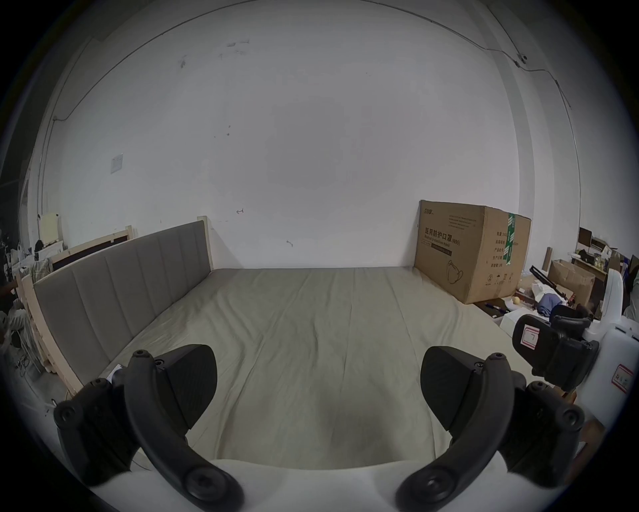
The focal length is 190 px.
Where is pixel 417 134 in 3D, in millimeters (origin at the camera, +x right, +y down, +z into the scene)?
(698, -873, 1057)

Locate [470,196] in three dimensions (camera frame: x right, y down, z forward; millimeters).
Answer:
(1245, -500, 1185)

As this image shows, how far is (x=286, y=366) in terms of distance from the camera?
1.566 ft

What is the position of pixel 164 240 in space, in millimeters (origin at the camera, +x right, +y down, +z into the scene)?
(-753, -80, 719)

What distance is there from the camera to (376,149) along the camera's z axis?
3.593 feet

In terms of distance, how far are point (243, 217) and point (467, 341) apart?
54.07 inches

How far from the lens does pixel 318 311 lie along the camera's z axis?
2.508 ft

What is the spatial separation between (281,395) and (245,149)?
1.31m

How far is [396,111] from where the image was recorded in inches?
39.58

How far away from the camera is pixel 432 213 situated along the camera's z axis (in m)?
1.08

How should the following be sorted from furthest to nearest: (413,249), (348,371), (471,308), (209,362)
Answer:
(413,249) → (471,308) → (348,371) → (209,362)

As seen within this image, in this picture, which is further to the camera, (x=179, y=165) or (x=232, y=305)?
(x=179, y=165)

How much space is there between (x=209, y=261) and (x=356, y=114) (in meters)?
1.44

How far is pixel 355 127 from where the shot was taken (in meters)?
1.05

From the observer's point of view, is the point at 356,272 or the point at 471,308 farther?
the point at 356,272

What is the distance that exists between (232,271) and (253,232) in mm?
302

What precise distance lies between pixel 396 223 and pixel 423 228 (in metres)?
0.20

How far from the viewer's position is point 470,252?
2.439 feet

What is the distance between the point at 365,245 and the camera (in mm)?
1282

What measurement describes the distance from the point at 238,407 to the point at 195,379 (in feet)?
1.41

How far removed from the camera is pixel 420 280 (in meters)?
1.06

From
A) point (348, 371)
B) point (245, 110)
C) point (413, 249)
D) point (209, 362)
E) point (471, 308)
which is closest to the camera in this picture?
point (209, 362)

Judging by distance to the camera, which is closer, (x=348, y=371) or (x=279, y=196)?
(x=348, y=371)
